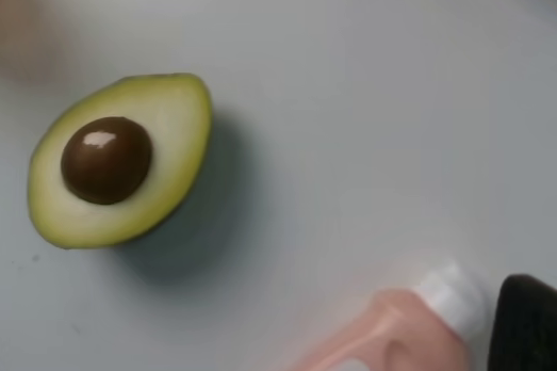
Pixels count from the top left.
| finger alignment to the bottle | Right by 6.1 cm / down by 9.2 cm. |
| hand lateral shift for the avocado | Left by 3.9 cm. |
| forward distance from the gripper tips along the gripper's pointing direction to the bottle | 9.7 cm. |
